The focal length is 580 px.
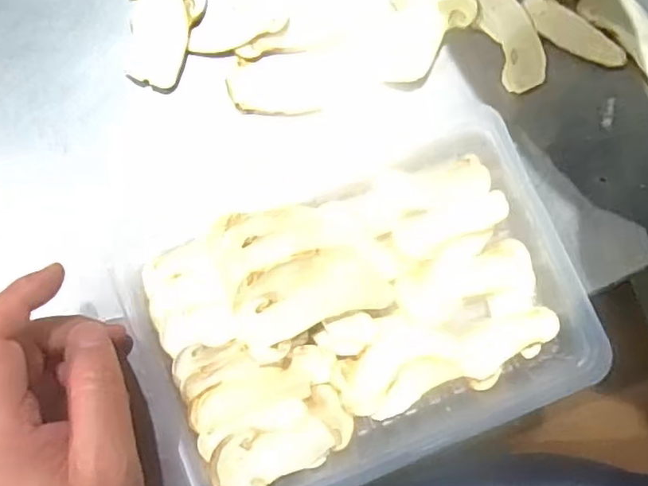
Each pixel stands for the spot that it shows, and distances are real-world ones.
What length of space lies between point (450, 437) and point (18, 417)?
0.617ft

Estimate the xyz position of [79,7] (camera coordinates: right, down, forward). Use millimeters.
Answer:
(-137, -132, 315)

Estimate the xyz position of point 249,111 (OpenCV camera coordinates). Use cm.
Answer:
(-4.0, -7.1, 30.7)

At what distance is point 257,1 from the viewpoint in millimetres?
315

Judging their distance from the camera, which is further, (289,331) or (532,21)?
(532,21)

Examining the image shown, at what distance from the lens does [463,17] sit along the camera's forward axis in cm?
31.1

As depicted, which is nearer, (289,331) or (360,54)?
(289,331)

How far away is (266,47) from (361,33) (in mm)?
54

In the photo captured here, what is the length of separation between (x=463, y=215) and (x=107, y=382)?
188 millimetres

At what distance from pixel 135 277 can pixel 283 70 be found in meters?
0.136

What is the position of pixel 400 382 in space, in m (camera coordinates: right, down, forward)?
(0.038, 0.069, 0.291)

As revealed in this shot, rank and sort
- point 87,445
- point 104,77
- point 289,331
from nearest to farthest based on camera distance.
point 87,445, point 289,331, point 104,77

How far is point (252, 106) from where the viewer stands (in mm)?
307

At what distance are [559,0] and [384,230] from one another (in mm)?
164

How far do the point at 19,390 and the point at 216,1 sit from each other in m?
0.221

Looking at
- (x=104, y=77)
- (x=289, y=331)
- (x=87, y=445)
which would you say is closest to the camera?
(x=87, y=445)

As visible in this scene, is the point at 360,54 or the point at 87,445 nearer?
the point at 87,445

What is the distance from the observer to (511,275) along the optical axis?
0.973 ft

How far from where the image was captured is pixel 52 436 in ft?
0.742

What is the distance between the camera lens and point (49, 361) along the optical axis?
25.6 centimetres

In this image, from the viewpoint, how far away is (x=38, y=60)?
0.310 metres

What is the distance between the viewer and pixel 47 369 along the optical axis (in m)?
0.256

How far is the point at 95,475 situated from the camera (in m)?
0.228
